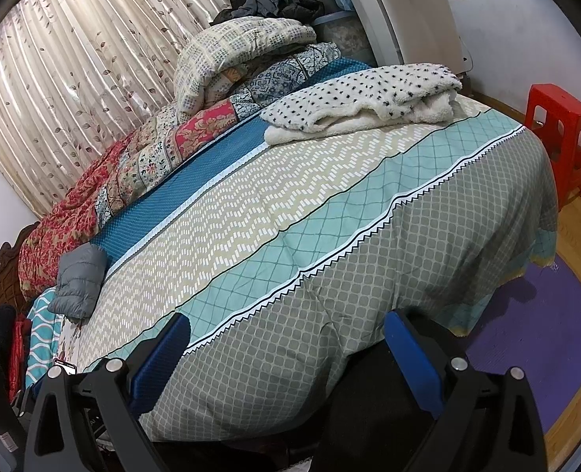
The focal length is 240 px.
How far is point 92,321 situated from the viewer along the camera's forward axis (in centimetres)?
47.8

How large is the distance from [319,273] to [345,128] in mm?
315

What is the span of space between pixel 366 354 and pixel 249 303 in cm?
15.9

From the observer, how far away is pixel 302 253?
312 mm

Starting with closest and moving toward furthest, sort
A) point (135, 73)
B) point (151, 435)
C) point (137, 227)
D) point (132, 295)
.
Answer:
point (151, 435)
point (132, 295)
point (137, 227)
point (135, 73)

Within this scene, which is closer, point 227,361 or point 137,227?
point 227,361

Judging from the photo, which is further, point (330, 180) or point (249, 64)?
point (249, 64)

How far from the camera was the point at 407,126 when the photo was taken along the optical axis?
14.72 inches

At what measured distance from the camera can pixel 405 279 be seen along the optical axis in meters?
0.24

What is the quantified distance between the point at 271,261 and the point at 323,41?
0.98 meters

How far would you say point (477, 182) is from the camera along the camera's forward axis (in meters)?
0.25

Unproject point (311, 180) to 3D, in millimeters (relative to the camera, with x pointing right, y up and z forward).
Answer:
(35, 93, 401)

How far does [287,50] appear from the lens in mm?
762

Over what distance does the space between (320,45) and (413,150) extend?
0.73 m

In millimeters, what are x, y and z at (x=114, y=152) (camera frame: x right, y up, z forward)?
(-975, 482, 1034)

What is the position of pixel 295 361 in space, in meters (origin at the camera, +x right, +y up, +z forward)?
(0.006, -0.136, 0.239)

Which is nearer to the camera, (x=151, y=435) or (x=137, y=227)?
(x=151, y=435)

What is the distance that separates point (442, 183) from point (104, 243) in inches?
41.12

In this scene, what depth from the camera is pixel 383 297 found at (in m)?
0.24

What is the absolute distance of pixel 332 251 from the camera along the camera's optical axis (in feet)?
0.97

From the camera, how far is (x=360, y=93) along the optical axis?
41.3cm

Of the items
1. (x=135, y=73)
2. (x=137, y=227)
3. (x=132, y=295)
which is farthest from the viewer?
(x=135, y=73)

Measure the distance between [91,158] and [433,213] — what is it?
1.70 m
